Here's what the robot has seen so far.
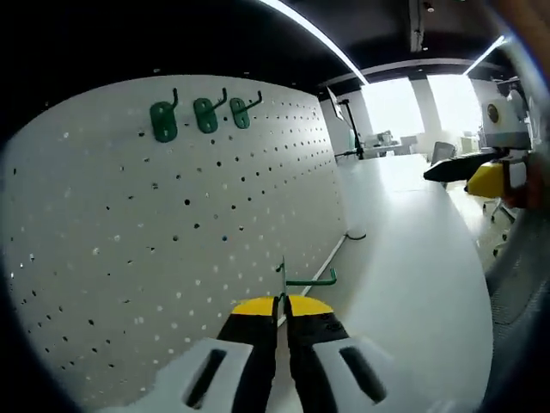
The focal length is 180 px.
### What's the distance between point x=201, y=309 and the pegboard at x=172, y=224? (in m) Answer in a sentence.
That's roughly 0.097 m.

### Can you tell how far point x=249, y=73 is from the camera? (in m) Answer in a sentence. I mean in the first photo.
I'd estimate 2.711 m.

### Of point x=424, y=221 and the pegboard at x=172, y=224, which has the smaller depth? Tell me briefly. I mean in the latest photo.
Looks like the pegboard at x=172, y=224.

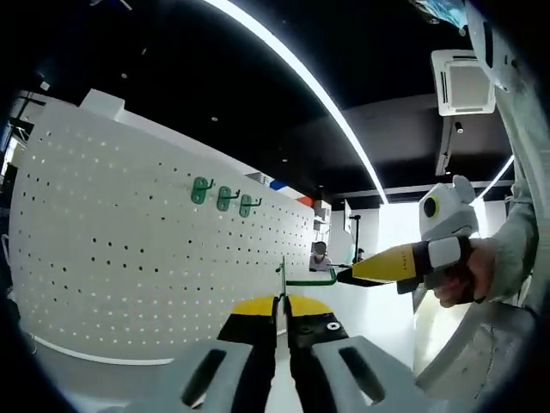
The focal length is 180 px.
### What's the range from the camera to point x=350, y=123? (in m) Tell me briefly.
Looks like 2.477 m.

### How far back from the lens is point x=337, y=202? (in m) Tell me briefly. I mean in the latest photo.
Depth: 5.607 m.

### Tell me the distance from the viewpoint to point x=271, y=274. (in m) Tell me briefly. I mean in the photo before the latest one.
Somewhere near 0.249 m.

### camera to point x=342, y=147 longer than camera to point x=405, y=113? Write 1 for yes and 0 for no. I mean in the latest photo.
1

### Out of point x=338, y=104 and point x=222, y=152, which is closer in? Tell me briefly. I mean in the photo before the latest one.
point x=222, y=152

